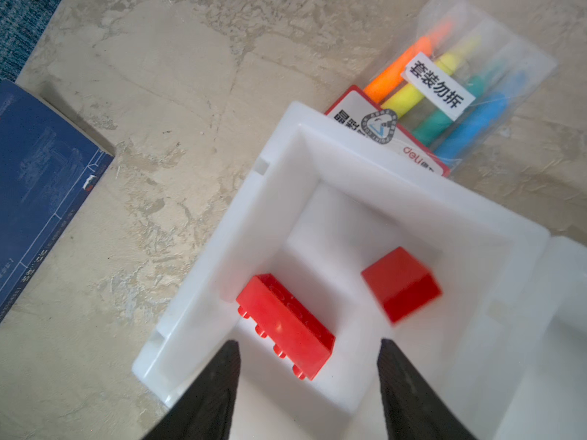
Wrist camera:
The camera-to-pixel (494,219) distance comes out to 9.2 cm.
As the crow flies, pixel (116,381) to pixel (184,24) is 31.0 cm.
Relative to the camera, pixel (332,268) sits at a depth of 17.6 cm.
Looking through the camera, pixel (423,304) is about 12.7 cm away.
